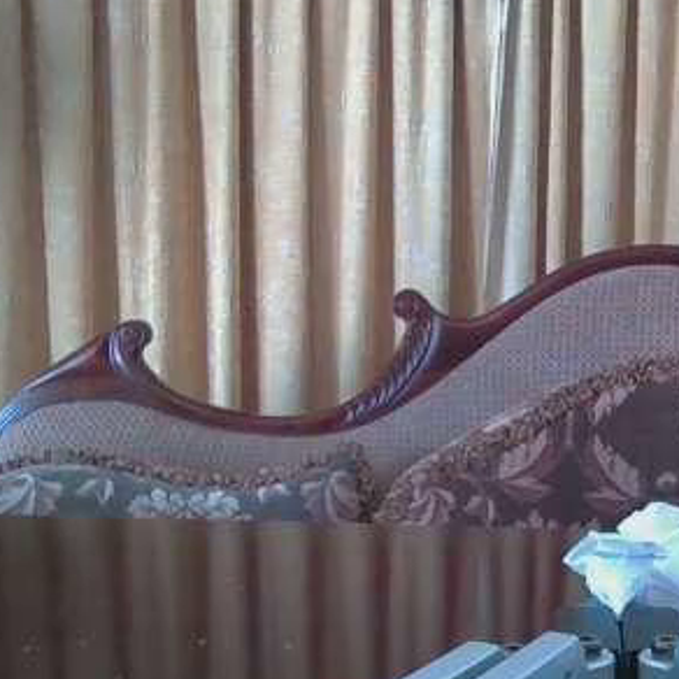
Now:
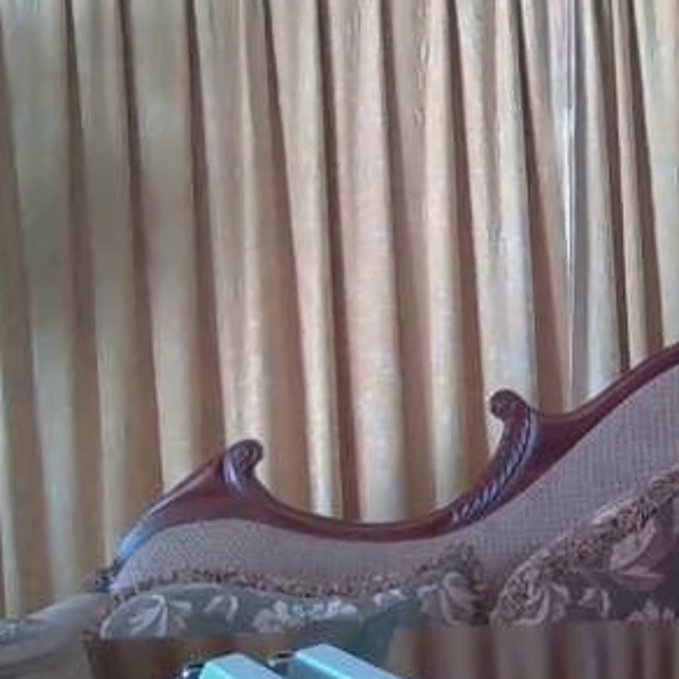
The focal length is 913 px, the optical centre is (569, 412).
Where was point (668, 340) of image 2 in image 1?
[586, 252]
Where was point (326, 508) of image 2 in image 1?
[222, 397]
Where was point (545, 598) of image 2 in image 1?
[430, 503]
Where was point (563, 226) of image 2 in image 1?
[488, 125]
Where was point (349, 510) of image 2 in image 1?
[248, 401]
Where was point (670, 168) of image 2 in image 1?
[603, 74]
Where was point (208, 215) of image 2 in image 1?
[108, 76]
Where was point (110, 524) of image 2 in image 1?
out of view
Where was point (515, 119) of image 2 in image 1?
[444, 5]
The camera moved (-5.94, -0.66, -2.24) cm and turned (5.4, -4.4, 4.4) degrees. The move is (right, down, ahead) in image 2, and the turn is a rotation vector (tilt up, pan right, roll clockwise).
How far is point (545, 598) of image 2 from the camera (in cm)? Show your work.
Match in image 1: (430, 503)
Lens distortion: small
With the camera's turn undone = (430, 503) rotated by (-5.4, 4.4, -4.4) degrees = (510, 598)
Parallax in x = 510 - 545 = -35 px
Pixels from centre = 510 - 569 = -59 px
Depth = (focal length · move right - pixels from centre · move ahead) / parallax = (913 · (-5.94) - (-59) · (-2.24)) / (-35) = (-5423.22 - 132.16) / (-35) = -5555.38 / (-35) = 158.7 cm
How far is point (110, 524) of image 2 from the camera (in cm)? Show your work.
Match in image 1: out of view, so can't triangulate
Depth by eye ≈ 246.0 cm
